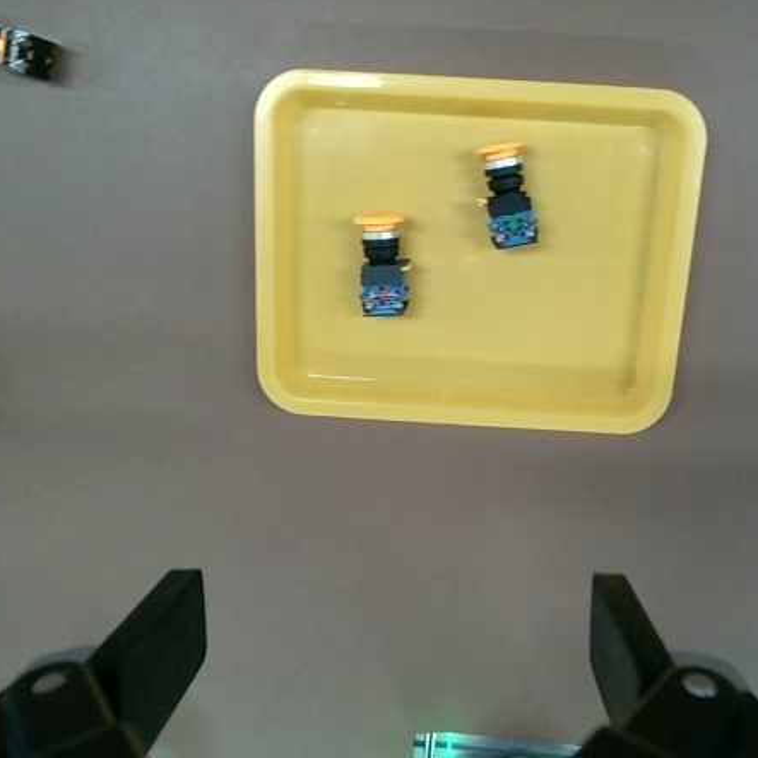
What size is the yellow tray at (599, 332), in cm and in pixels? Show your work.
Physical size ≈ 33.7 cm
Edge pixels: (255, 239), (690, 265)
Size in the image = √((690 − 255)² + (265 − 239)²) = 436 px
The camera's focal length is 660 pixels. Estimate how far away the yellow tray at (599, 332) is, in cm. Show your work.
Distance from the camera = focal length × physical size / size in the image = 660 × 33.7 / 436 = 51.0 cm
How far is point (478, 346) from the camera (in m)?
0.556
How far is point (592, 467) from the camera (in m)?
0.577
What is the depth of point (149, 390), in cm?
57.1
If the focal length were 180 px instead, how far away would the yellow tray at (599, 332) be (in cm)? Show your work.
Distance from the camera = focal length × physical size / size in the image = 180 × 33.7 / 436 = 13.9 cm
